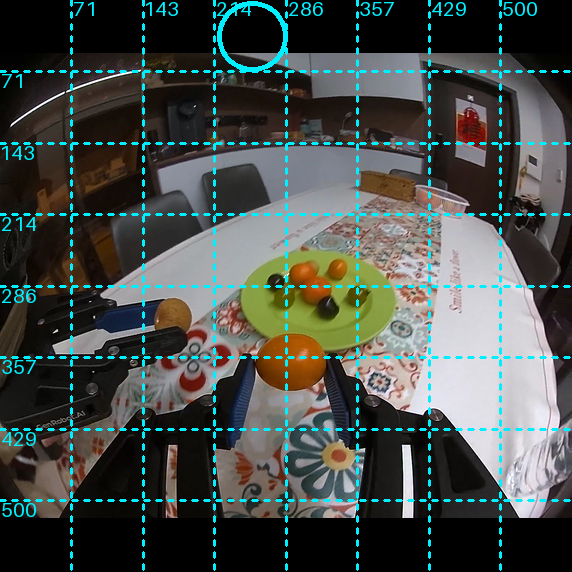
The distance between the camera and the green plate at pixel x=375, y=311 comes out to twenty-seven centimetres.
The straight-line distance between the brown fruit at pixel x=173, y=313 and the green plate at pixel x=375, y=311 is twenty-four centimetres.
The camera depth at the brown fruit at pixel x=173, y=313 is twelve centimetres.
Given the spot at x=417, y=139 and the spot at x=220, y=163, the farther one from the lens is the spot at x=417, y=139.
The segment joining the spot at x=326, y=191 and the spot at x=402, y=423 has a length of ninety-seven centimetres.
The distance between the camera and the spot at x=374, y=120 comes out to one hundred forty-five centimetres.
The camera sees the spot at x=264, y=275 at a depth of thirty-five centimetres.
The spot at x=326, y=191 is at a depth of eighty-eight centimetres.
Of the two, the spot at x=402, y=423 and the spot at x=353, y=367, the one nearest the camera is the spot at x=402, y=423.
